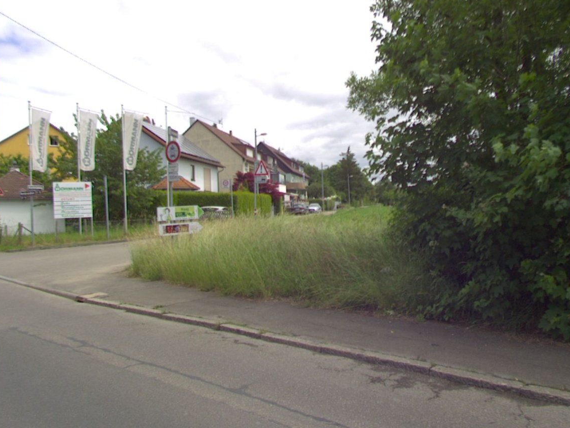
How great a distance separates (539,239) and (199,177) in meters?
44.0

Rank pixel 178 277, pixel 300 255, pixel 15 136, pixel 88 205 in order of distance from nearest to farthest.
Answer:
pixel 300 255, pixel 178 277, pixel 88 205, pixel 15 136

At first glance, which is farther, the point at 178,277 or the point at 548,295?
the point at 178,277

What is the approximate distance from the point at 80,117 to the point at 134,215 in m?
8.11

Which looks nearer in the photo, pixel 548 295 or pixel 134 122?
pixel 548 295

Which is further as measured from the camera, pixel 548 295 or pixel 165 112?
pixel 165 112

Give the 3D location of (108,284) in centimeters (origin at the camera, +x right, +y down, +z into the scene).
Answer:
(-404, 157, 1171)

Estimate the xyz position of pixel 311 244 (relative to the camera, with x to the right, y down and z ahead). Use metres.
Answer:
(0.49, 0.54, 9.31)

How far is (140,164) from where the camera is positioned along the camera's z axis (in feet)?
107

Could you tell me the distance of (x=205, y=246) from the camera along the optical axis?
10914mm

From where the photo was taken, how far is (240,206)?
39237 millimetres

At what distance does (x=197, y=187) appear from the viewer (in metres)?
47.4

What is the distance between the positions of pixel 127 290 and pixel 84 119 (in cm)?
1987

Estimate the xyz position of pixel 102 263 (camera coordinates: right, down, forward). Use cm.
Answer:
(-606, 159, 1689)

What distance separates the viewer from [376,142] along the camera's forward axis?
22.0 feet

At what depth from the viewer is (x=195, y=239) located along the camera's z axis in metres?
11.8

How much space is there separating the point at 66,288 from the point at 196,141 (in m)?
49.5

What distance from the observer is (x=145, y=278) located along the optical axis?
1162 centimetres

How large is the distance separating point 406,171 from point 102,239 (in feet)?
67.7

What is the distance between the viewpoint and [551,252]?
6183mm

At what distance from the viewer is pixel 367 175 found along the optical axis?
7.01 meters

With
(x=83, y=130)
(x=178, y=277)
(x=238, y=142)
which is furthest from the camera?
(x=238, y=142)

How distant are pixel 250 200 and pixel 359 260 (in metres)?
33.3
